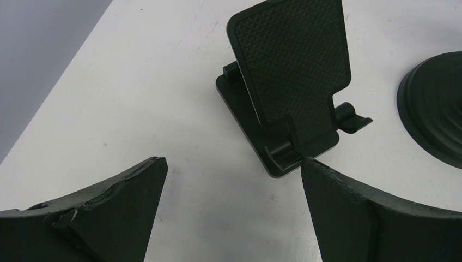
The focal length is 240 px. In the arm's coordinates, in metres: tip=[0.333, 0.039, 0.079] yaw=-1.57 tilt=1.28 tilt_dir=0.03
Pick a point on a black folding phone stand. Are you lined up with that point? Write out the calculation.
Black folding phone stand: at (278, 85)
Spot straight below the gripper: (238, 184)
Offset right in the image ≈ 0.030 m
Offset up in the image ≈ 0.044 m
Image right, in the arm's axes = (cos(yaw), sin(yaw)) = (cos(-1.57), sin(-1.57)) = (0.001, -1.000)
Image up, in the arm's axes = (-sin(yaw), cos(yaw)) = (1.000, 0.001)
Move = offset right · image right + offset up · image up = 0.030 · (0.001, -1.000) + 0.044 · (1.000, 0.001) = (0.044, -0.030) m
Target = tip + move = (0.333, 0.039) + (0.044, -0.030) = (0.377, 0.009) m
Distance to move = √(0.044² + (-0.030)²) = 0.053 m
Lined up (within 0.02 m)? 0.053 ≥ 0.02, so no
